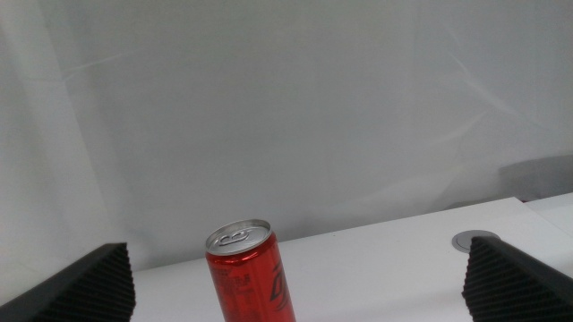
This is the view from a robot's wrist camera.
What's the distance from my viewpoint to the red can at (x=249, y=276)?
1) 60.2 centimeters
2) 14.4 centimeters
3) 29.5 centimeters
3
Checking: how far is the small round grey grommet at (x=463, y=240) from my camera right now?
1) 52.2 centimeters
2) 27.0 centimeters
1
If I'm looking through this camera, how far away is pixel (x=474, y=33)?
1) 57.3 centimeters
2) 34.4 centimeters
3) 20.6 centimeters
1
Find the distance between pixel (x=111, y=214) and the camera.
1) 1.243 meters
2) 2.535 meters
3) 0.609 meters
3
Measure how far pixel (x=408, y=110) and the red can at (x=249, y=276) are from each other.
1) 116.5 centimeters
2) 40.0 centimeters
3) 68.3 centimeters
2
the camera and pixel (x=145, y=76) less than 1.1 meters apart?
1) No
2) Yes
2
